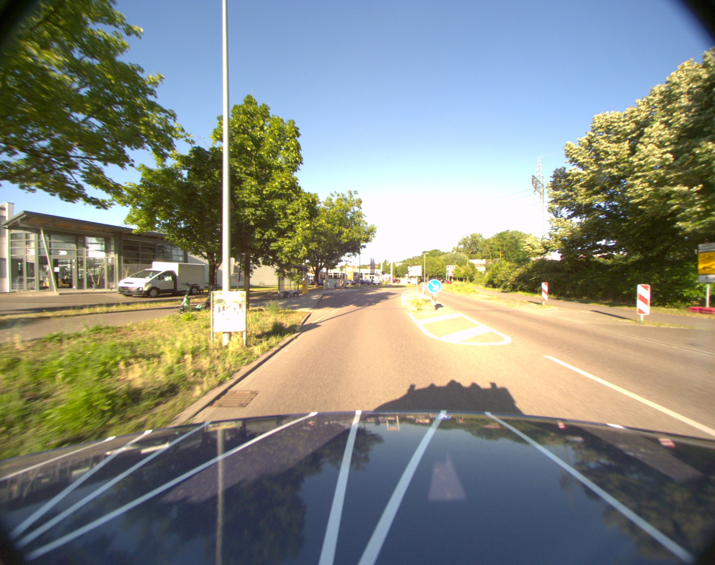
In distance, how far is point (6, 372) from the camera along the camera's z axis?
3885 millimetres

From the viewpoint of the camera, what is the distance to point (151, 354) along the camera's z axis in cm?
509

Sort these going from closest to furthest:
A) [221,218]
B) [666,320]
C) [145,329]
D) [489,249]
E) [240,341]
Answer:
[221,218] → [240,341] → [145,329] → [666,320] → [489,249]

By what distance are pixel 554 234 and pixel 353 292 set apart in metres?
19.9

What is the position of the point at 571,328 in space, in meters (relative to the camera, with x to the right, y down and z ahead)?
(7.09, 1.45, 8.36)

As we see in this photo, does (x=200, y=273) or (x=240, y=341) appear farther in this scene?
(x=200, y=273)

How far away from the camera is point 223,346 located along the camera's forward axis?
5.51m

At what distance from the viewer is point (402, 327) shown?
27.5 ft

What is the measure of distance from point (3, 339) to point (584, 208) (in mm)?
27020

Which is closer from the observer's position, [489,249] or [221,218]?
[221,218]

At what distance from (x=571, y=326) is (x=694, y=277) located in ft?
24.5

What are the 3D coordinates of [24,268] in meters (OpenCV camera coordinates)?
(-22.29, -1.16, 16.76)

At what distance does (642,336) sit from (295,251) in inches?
426

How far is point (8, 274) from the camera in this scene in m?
17.0

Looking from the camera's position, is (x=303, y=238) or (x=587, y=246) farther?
(x=587, y=246)

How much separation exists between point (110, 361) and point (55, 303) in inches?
564

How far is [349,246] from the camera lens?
3569cm

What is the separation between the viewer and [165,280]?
17384 millimetres

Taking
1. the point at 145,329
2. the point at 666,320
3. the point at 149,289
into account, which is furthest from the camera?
the point at 149,289

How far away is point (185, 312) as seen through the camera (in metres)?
9.72

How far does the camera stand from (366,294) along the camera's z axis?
26.1 metres

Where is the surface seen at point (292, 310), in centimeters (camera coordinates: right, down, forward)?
(-350, 132, 1330)

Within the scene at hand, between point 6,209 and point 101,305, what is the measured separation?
13244 mm
